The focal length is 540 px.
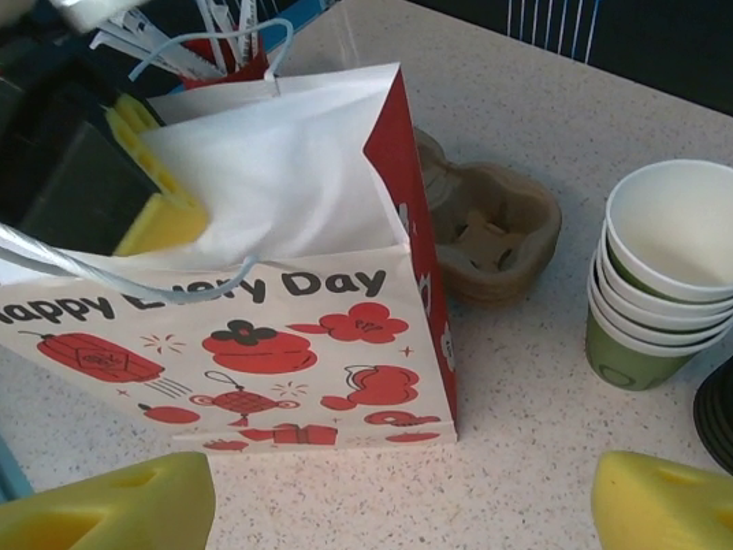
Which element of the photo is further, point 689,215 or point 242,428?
point 242,428

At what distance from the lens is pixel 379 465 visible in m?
0.413

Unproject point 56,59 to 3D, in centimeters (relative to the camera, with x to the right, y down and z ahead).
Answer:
(-11.4, -7.9, 20.1)

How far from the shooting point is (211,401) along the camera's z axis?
12.92 inches

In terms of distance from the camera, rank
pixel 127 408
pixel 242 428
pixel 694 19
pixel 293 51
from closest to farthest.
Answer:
1. pixel 127 408
2. pixel 242 428
3. pixel 694 19
4. pixel 293 51

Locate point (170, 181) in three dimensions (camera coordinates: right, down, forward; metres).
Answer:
(-0.079, -0.038, 0.221)

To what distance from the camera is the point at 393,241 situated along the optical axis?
0.726 feet

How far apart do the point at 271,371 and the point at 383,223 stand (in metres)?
0.120

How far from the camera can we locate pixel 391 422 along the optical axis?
1.201 feet

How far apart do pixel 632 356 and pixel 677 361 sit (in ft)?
0.100

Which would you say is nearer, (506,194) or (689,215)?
(689,215)

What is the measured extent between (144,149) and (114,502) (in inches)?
6.87

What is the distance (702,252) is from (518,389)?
6.81 inches

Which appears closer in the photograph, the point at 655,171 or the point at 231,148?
the point at 231,148

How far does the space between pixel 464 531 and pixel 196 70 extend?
1.611 ft

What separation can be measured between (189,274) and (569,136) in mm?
471

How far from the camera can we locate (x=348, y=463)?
418 millimetres

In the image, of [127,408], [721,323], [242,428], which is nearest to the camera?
[721,323]

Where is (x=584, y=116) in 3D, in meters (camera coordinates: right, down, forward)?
(0.238, -0.172, 0.571)

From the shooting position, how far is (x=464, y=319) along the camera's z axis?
0.467m

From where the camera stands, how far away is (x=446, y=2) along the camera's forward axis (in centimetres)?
71.3

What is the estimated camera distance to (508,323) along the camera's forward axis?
1.499 feet

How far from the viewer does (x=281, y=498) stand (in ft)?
1.355
